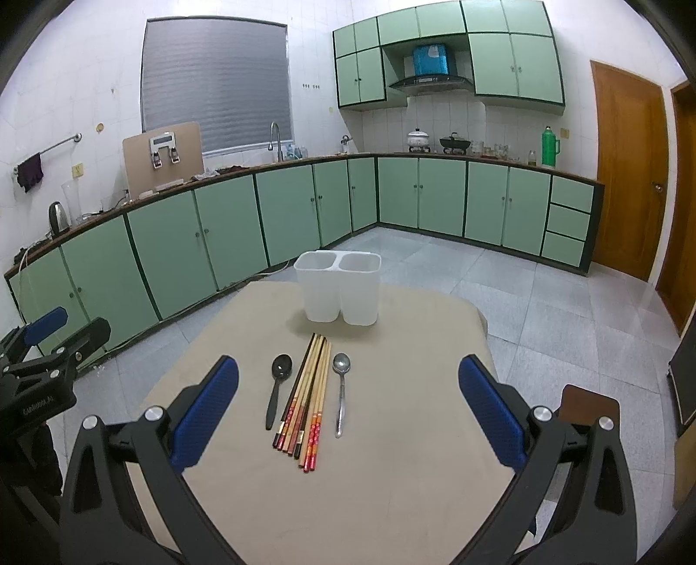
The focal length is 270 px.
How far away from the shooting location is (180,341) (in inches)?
49.57

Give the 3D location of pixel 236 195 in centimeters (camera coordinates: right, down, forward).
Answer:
(-71.6, -56.8, 152.6)

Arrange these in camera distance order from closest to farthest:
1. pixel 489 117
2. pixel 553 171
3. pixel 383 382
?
1. pixel 383 382
2. pixel 553 171
3. pixel 489 117

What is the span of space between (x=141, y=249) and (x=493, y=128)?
9.820ft

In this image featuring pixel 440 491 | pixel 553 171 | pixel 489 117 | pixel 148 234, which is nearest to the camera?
pixel 440 491

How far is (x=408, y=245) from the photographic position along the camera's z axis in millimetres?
2251

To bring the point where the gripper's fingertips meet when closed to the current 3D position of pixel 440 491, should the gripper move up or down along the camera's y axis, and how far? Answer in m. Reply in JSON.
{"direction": "down", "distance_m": 0.196}

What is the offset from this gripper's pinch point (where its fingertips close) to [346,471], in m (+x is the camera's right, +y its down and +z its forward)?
(-0.004, 0.184, 0.129)

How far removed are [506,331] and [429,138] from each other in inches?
87.34

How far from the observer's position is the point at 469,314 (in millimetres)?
514

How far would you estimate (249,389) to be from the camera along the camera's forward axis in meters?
0.38

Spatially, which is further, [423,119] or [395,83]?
[423,119]

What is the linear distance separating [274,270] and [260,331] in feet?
4.90

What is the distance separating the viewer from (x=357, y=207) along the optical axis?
244.6 cm

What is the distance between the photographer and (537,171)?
5.002ft

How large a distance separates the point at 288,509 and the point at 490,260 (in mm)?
2117

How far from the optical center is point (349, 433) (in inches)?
12.14

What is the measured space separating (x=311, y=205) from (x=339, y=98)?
1.56 meters

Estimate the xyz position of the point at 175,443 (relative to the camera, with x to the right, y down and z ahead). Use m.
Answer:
(-0.055, 0.050, 0.059)

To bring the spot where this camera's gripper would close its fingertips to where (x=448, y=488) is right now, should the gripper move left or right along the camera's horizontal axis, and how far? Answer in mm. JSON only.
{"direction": "right", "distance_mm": 111}

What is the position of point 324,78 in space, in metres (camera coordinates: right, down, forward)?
(-0.269, -2.249, 2.255)

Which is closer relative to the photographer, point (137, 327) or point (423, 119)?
point (137, 327)

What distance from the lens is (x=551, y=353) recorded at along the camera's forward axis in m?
0.98

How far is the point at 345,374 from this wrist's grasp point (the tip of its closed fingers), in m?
0.29

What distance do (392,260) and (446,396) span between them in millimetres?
1708

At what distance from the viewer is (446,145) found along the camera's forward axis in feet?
6.93

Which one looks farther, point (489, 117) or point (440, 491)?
point (489, 117)
